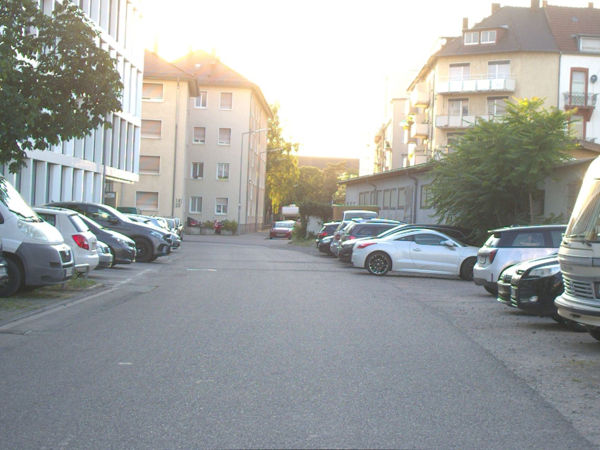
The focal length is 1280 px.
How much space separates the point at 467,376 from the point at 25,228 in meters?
10.6

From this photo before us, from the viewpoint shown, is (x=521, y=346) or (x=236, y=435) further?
(x=521, y=346)

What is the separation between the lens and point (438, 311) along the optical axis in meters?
21.4

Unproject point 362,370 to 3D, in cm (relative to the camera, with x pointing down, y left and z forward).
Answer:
(145, -63, 1285)

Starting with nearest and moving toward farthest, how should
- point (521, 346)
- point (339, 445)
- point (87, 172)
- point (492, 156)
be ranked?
1. point (339, 445)
2. point (521, 346)
3. point (492, 156)
4. point (87, 172)

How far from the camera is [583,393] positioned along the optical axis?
464 inches

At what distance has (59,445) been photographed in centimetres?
849

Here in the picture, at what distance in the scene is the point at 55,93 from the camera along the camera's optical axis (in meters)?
23.9

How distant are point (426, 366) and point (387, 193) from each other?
55801mm

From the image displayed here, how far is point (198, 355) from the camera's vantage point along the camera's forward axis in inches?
549

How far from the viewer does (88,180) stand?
62.0 m

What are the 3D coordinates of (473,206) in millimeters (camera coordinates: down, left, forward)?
(-566, -5442, 40200)

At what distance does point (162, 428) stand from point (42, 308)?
10.4m

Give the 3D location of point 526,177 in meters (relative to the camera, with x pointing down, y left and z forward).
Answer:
(-1.33, -6.41, 36.38)

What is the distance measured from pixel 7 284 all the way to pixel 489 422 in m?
11.3

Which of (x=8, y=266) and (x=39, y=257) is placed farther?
(x=39, y=257)

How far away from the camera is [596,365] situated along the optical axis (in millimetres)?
14199

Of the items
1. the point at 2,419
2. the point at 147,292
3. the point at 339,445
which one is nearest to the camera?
the point at 339,445

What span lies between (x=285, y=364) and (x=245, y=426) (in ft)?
12.9

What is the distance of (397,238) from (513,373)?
2261 cm

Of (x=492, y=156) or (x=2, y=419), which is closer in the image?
(x=2, y=419)

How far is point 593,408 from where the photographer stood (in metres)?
10.9

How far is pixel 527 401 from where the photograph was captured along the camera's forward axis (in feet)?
36.3
